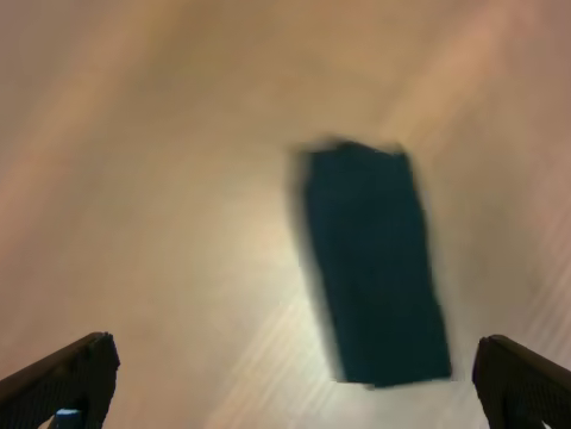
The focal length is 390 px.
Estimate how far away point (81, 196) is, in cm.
40.6
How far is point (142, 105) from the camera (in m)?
0.408
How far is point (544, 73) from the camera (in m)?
0.331
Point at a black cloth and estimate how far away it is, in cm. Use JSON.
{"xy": [363, 212], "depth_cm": 34.5}
